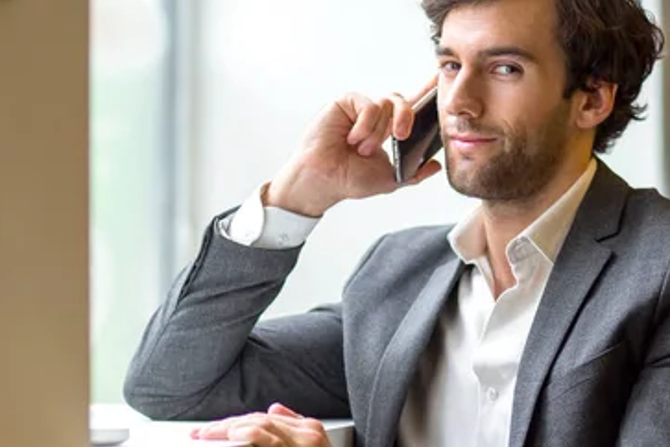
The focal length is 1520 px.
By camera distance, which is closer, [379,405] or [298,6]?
[379,405]

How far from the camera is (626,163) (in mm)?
3297

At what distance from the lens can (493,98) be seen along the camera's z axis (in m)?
2.03

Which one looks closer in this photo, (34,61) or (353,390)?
(34,61)

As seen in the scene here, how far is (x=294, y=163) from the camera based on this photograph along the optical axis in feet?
6.62

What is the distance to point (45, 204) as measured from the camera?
0.82 meters

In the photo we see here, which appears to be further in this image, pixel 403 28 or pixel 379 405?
pixel 403 28

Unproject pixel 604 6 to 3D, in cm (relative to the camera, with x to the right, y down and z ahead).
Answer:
(37, -30, 209)

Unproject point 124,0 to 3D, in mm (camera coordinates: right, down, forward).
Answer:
(-462, -488, 3355)

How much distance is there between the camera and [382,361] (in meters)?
1.87

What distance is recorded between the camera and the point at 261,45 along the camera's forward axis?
361 cm

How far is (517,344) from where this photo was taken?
1816 millimetres

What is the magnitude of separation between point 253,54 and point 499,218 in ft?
5.70

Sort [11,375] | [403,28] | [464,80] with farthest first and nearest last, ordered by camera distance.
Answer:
[403,28] → [464,80] → [11,375]

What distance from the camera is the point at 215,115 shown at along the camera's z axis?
3641 mm

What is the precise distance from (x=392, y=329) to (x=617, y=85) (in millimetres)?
499

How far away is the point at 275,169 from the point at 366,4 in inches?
17.2

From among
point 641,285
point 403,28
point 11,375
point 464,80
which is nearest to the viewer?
point 11,375

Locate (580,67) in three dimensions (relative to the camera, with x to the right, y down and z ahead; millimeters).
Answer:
(335, -213, 2072)

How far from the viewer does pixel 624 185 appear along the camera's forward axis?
75.5 inches

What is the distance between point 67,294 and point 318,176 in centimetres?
118

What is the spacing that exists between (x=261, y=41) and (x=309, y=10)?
0.46 feet

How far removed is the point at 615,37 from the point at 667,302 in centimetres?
56
